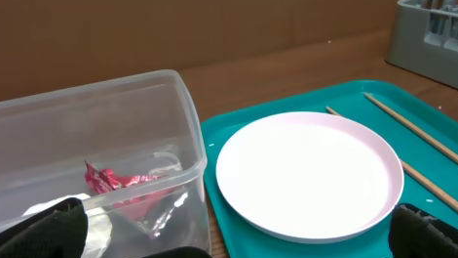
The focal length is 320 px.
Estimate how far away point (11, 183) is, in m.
0.359
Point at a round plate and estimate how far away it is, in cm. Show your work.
Location: (310, 174)
Edges: (216, 177), (403, 177)
Apparent size = 403 - 216 = 187 px
True size ≈ 18.2 cm
Depth = focal length * true size / apparent size = 320 * 18.2 / 187 = 31.1 cm
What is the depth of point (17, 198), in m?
0.344
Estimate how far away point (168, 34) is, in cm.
57.6
